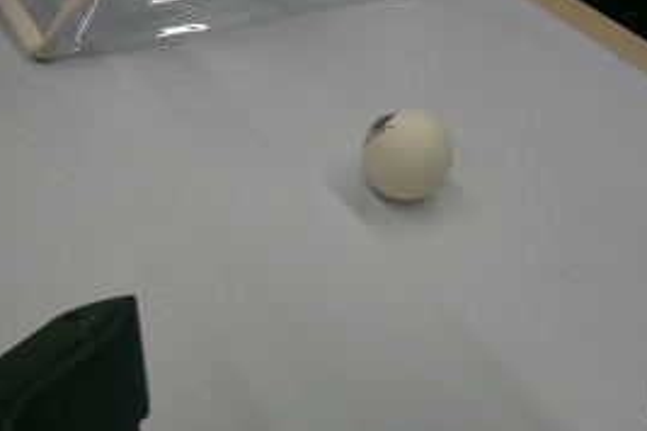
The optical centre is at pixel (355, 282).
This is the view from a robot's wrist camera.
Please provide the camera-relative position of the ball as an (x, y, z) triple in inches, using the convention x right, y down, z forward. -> (0.8, -2.1, 8.5)
